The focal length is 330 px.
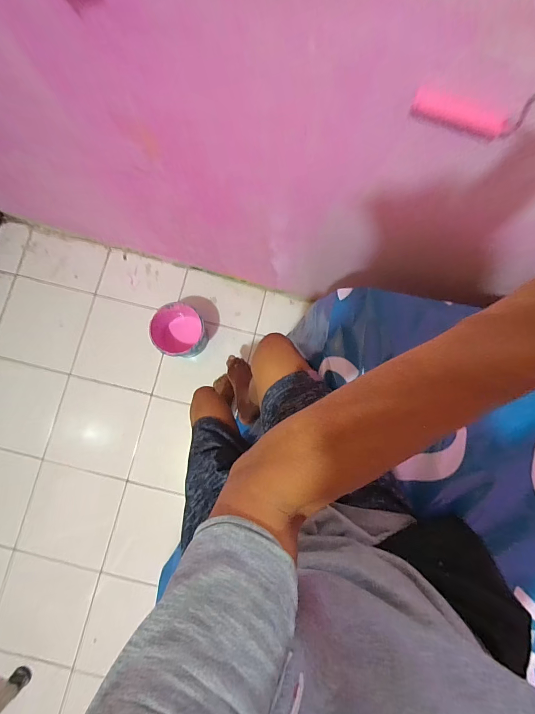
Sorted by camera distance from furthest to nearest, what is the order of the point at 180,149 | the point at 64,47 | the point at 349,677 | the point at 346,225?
the point at 346,225
the point at 180,149
the point at 64,47
the point at 349,677

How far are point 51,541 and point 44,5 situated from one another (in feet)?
5.200

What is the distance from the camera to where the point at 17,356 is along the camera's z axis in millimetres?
1205

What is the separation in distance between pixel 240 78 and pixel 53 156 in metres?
0.630

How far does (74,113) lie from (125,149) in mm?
95

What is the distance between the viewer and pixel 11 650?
1.118 metres

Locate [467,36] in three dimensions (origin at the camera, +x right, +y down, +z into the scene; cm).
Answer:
(19.2, -30.6, 31.3)

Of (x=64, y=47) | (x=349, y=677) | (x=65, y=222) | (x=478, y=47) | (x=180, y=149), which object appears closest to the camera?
(x=349, y=677)

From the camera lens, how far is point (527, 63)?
31.7 cm

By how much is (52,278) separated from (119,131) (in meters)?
0.839

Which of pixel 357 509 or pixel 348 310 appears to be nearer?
pixel 357 509

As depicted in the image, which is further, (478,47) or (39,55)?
(39,55)

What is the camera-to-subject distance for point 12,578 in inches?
43.69

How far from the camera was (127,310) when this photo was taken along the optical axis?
4.046ft

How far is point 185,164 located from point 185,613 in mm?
708

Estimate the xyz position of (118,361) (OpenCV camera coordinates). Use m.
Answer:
(-0.569, 0.018, 1.244)

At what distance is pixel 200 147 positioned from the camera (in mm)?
586

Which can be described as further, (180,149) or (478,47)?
(180,149)

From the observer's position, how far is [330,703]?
19.5 cm

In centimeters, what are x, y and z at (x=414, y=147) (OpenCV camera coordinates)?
(20.4, -29.1, 45.4)

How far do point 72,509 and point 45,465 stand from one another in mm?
265

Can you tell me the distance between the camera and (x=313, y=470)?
7.80 inches

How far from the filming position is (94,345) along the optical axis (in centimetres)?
122.4
